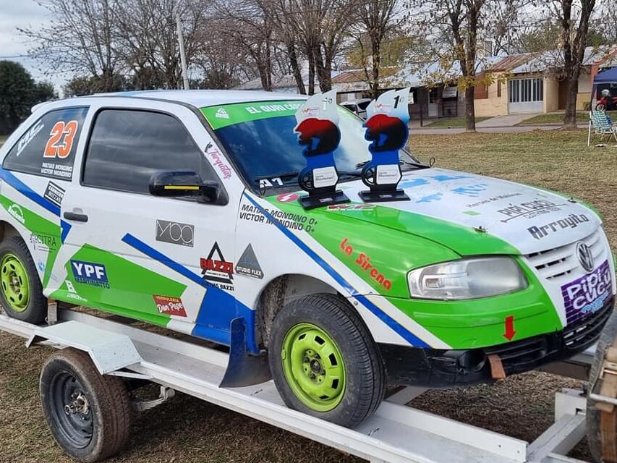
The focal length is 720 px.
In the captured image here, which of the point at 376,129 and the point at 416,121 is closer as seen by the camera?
the point at 376,129

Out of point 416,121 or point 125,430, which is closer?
point 125,430

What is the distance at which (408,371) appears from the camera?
10.2 ft

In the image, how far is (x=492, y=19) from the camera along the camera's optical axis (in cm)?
2644

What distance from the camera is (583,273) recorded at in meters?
3.23

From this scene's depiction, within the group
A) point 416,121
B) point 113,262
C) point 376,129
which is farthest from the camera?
point 416,121

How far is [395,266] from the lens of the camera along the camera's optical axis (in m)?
3.04

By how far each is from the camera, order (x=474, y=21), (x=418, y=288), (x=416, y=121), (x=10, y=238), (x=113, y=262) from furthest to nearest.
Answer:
(x=416, y=121) > (x=474, y=21) > (x=10, y=238) > (x=113, y=262) > (x=418, y=288)

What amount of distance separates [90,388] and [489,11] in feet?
82.8

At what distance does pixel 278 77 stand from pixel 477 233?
29132 millimetres

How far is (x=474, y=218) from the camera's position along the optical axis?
321 centimetres

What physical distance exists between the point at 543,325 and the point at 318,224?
107cm

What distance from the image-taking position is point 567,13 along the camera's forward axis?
2424cm

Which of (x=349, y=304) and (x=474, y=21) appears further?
(x=474, y=21)

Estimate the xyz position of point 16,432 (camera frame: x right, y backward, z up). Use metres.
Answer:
(-1.81, -4.46, -1.25)

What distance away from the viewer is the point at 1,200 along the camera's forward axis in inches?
201

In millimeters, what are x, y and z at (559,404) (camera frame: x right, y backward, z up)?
(1169, -3355, -807)

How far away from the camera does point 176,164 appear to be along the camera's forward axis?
4.08 meters

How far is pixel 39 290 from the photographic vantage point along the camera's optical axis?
5.00m

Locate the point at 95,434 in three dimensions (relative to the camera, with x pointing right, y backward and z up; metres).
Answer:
(-1.18, -3.97, -1.12)

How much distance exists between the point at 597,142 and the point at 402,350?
18.8 m

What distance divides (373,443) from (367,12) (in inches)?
1040

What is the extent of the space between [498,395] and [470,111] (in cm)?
2574
